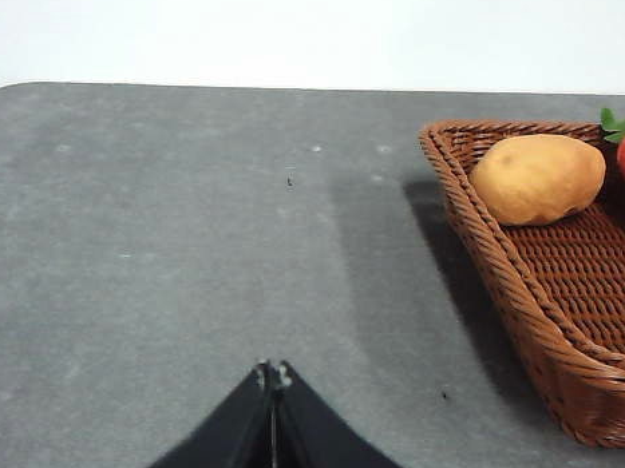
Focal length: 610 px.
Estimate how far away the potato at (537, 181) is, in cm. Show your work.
True size ≈ 6.2 cm
Endpoints: (537, 134), (537, 225)
Size in the image = 225 - 134 = 91 px
Distance from the camera = focal length × true size / size in the image = 610 × 6.2 / 91 = 41.6 cm
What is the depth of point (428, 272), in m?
0.393
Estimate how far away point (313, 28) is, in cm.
69.8
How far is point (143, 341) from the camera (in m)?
0.325
